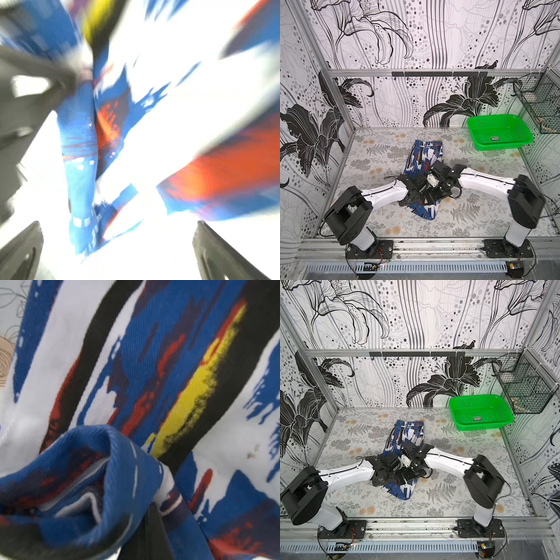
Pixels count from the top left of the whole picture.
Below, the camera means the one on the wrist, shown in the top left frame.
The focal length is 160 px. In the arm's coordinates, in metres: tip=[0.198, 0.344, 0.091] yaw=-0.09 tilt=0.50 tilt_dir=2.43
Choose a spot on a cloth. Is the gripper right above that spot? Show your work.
Cloth: at (80, 145)
Going straight down, the gripper lands at: (146, 182)
Gap right in the image ≈ -0.055 m
Gap up in the image ≈ 0.036 m
Image right, in the arm's axes = (cos(yaw), sin(yaw)) = (cos(-0.09), sin(-0.09)) = (0.996, -0.090)
Image up, in the arm's axes = (-sin(yaw), cos(yaw)) = (0.090, 0.996)
Move = gap right · image right + gap up · image up = -0.055 · (0.996, -0.090) + 0.036 · (0.090, 0.996) = (-0.052, 0.041) m
Target = tip + move = (0.198, 0.344) + (-0.052, 0.041) = (0.146, 0.385) m
Length of the move = √((-0.052)² + 0.041²) = 0.066 m
Lined up (within 0.02 m)? 0.066 ≥ 0.02, so no
